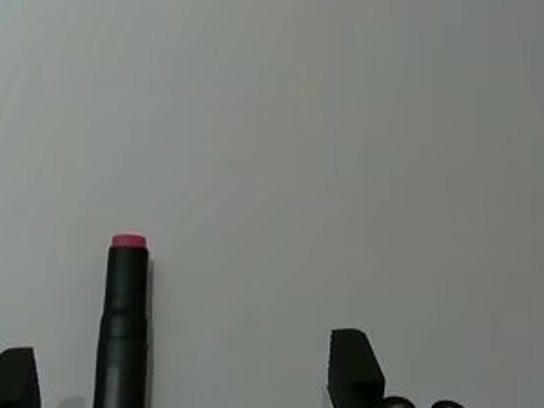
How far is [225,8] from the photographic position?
32.3 cm

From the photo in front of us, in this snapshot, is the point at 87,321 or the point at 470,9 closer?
the point at 87,321

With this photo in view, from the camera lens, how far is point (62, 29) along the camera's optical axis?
0.994 ft

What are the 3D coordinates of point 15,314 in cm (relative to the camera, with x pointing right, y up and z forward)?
(-8.9, -3.9, 24.3)

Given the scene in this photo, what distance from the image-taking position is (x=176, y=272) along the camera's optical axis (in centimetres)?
26.1

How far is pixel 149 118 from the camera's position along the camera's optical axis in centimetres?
28.8

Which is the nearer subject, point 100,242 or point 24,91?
point 100,242

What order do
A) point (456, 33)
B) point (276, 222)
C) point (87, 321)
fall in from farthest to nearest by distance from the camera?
point (456, 33), point (276, 222), point (87, 321)

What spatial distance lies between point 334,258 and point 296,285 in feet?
0.061

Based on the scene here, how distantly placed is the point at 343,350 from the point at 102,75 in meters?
0.179

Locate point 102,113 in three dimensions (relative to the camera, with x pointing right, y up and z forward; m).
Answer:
(-0.070, 0.037, 0.286)

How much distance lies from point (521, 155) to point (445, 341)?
91mm

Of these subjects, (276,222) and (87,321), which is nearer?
(87,321)

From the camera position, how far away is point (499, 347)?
0.268 m

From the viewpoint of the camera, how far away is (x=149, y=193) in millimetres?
273

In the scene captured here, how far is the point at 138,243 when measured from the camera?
248mm

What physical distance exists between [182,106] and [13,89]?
7.1cm

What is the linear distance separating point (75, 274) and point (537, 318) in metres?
0.167

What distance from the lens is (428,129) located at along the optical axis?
0.308 m

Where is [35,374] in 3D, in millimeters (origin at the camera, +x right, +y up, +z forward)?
(-53, -39, 158)

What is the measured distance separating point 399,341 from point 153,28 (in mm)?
166

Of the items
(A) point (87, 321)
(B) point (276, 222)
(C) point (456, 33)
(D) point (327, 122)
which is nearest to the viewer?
(A) point (87, 321)

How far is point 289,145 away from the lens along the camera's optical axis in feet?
0.963
